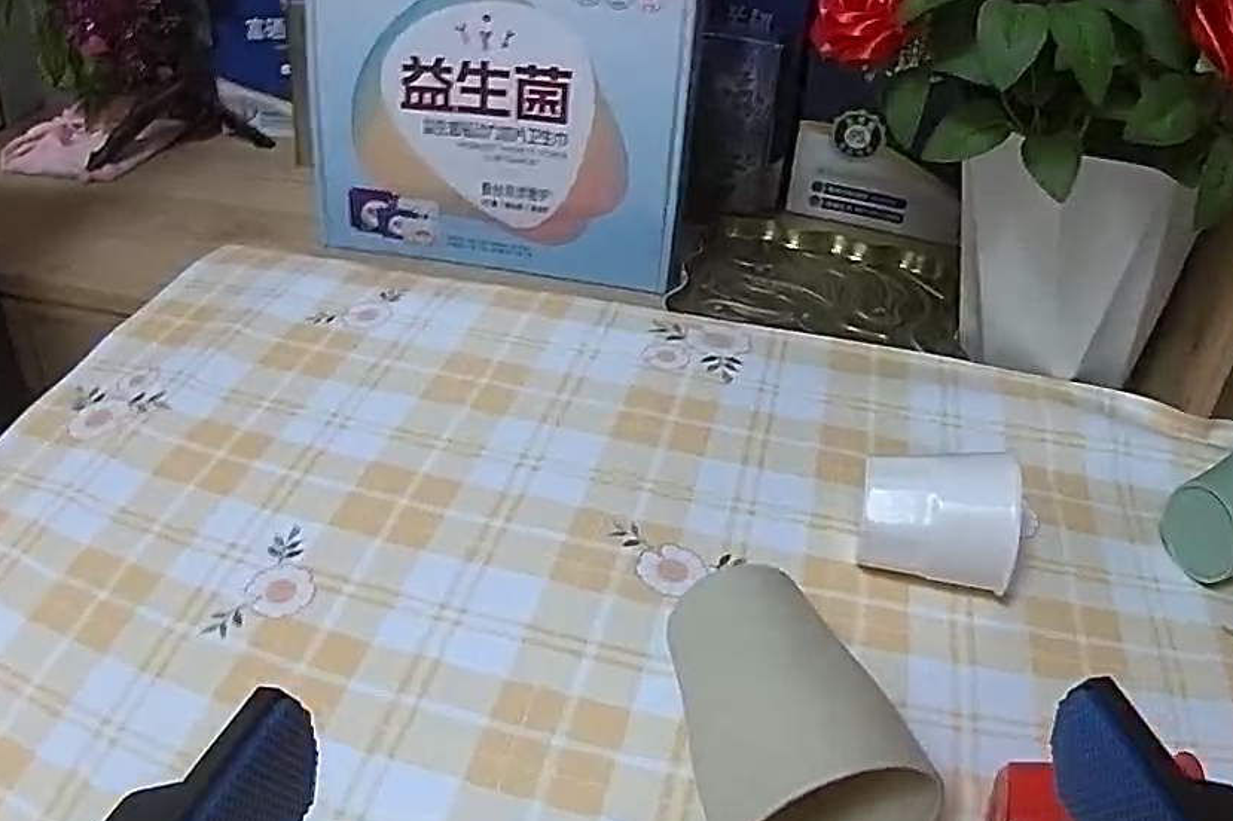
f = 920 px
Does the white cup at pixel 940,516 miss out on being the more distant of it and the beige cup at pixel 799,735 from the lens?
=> no
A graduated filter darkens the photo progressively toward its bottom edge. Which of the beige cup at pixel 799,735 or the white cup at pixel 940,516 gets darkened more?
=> the beige cup
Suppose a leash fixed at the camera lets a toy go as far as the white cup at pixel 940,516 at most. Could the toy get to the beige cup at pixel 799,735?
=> yes
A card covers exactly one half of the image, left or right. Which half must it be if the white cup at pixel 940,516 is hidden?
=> right
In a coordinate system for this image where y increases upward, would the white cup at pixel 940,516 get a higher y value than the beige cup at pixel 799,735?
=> yes
